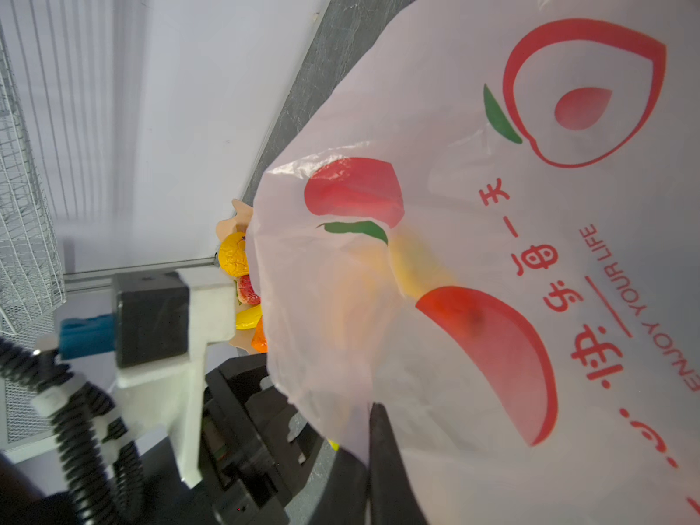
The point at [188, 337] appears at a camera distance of 5 inches.
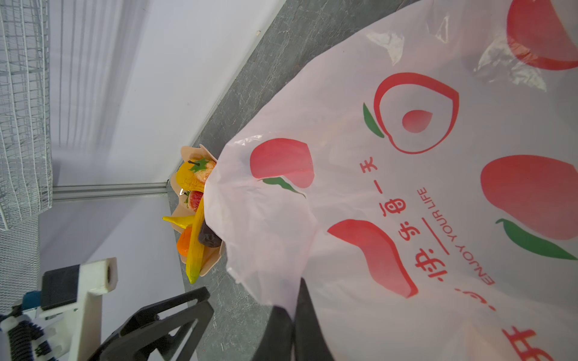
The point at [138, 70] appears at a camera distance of 15 inches.
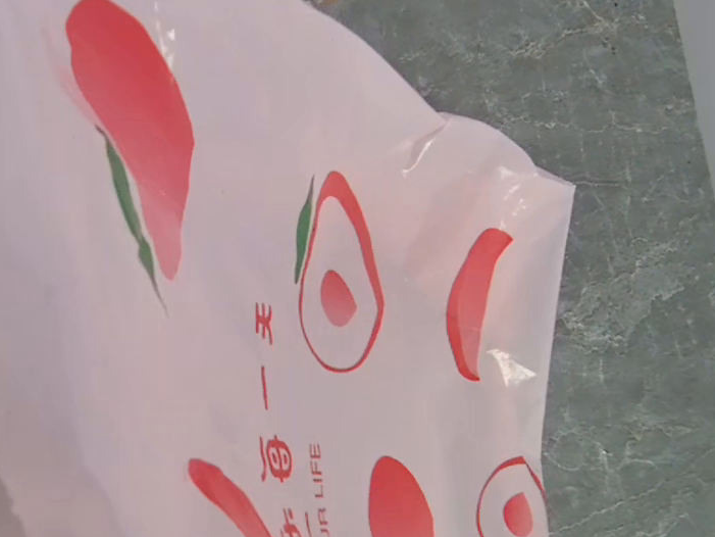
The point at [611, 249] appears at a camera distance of 17 inches.
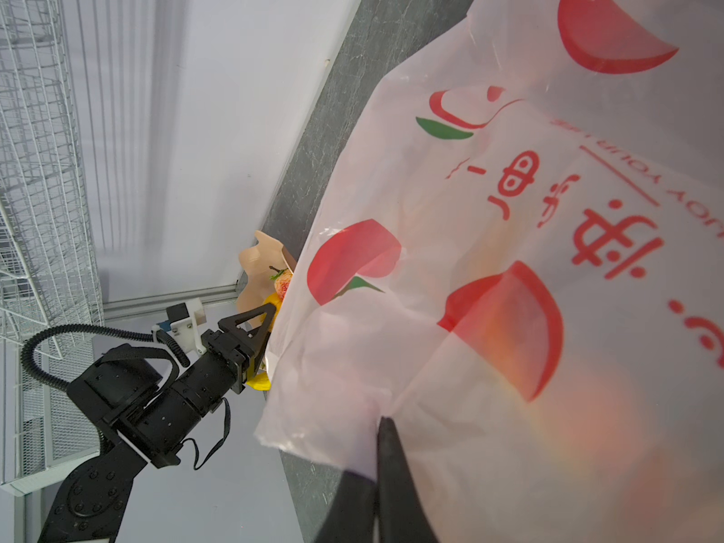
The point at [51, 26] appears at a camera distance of 8 inches.
